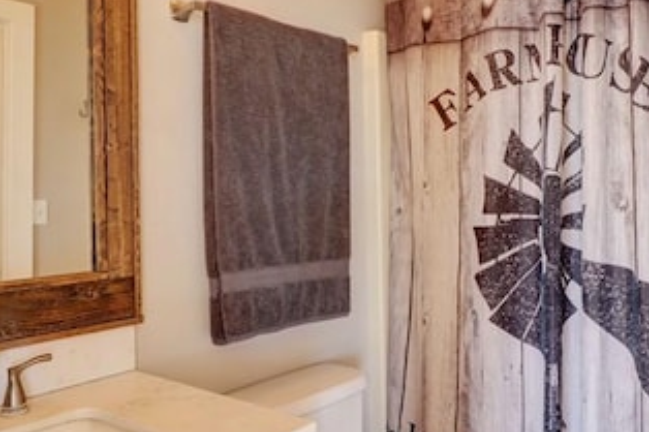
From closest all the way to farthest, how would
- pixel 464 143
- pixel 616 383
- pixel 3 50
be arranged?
pixel 3 50 < pixel 616 383 < pixel 464 143

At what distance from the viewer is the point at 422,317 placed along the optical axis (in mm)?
1862

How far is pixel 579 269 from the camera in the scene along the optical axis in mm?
1501

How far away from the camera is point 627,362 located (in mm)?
1424

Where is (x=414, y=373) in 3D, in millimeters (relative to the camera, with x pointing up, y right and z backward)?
(-494, 289, -1884)

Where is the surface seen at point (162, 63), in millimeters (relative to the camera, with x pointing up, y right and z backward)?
(370, -387, -1450)

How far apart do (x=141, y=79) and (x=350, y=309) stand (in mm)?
922

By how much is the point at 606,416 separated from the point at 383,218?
0.88m

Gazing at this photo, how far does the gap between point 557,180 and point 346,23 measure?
0.86 metres

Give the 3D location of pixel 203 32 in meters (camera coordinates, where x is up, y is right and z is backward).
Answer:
(0.47, -0.30, -1.51)

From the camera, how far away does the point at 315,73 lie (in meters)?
1.75

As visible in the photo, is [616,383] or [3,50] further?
[616,383]

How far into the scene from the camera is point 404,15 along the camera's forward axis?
192 centimetres

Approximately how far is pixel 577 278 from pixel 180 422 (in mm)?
1025

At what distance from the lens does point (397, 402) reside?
193 cm

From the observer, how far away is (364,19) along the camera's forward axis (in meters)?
2.01

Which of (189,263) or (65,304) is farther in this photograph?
(189,263)

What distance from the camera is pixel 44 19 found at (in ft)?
4.17

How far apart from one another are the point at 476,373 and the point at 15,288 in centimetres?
118

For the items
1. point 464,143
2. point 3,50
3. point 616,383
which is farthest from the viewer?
point 464,143

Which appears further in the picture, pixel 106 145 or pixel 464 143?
pixel 464 143

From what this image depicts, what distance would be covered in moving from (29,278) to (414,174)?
43.9 inches

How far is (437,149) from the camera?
71.5 inches
